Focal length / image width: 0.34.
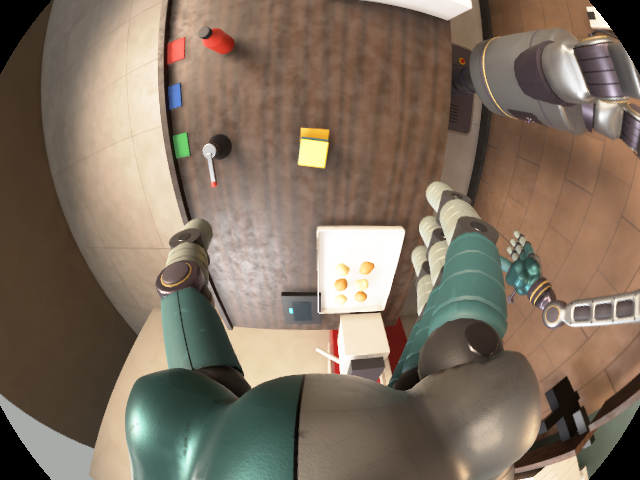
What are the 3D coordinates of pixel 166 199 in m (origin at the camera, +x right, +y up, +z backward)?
(-1.387, 0.366, -1.599)

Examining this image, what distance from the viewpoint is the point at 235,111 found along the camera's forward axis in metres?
0.583

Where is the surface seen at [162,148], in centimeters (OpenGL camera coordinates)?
(-130.0, 75.5, -135.0)

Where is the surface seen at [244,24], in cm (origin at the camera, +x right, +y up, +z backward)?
(-23.9, 68.3, -41.3)

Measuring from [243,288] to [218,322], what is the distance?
973 millimetres

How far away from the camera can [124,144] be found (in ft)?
4.157

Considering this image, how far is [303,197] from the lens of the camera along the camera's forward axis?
0.758 metres

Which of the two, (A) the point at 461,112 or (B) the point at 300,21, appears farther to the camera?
(A) the point at 461,112

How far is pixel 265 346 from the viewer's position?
7.045ft

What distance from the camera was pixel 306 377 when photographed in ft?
0.151

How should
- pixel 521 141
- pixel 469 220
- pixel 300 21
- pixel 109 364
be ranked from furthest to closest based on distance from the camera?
1. pixel 109 364
2. pixel 521 141
3. pixel 300 21
4. pixel 469 220

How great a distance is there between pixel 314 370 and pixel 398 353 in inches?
34.55

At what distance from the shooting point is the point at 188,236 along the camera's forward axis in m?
0.161

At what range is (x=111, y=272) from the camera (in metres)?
2.108

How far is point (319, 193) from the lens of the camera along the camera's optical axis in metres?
0.751

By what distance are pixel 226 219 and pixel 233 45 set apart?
641 millimetres

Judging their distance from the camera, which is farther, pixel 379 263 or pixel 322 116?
pixel 379 263

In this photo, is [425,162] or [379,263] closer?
[425,162]

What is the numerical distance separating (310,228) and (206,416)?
79.4cm

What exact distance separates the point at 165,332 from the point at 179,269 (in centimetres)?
4.4

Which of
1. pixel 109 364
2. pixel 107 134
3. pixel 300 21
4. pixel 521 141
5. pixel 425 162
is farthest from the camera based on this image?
pixel 109 364

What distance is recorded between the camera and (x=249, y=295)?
102.8cm

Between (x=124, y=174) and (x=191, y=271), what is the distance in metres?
2.312
